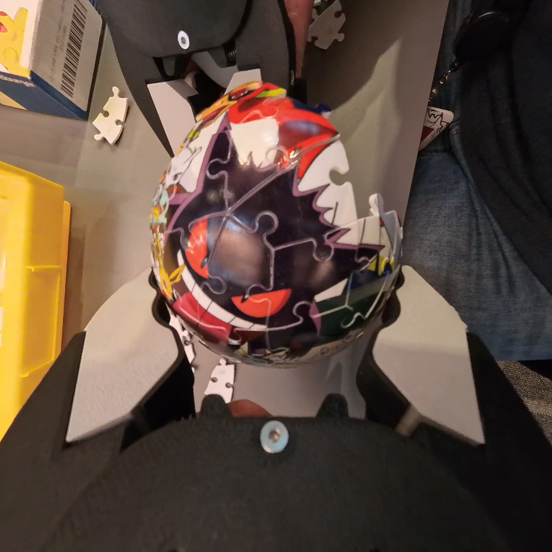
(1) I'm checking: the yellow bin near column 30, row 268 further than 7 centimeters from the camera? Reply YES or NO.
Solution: YES
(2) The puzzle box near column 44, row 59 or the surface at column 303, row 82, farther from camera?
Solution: The puzzle box near column 44, row 59, I'd say.
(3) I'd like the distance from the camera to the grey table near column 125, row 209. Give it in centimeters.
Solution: 20.5 centimeters.
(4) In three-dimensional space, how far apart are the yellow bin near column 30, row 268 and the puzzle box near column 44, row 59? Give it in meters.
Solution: Best guess: 0.146 meters.
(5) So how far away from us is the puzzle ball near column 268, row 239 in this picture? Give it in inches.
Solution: It's roughly 2.6 inches from the lens.
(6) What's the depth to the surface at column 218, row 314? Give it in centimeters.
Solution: 7.6 centimeters, roughly.
